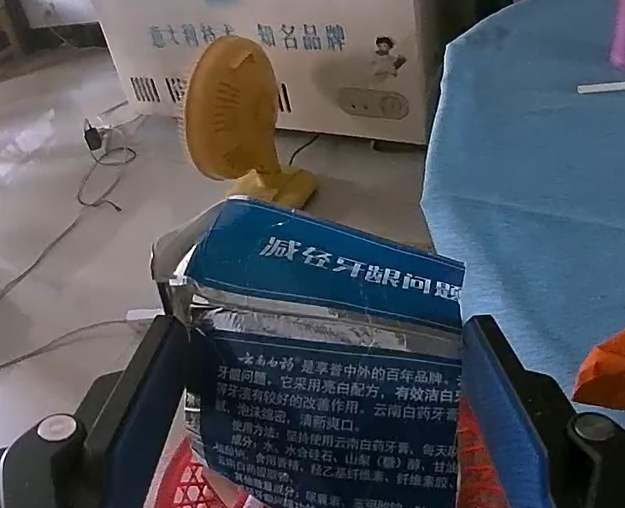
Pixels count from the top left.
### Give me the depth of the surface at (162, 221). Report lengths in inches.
53.9

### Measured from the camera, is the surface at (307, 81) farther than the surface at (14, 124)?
no

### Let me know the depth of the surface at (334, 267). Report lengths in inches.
4.6

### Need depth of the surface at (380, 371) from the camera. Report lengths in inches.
4.3

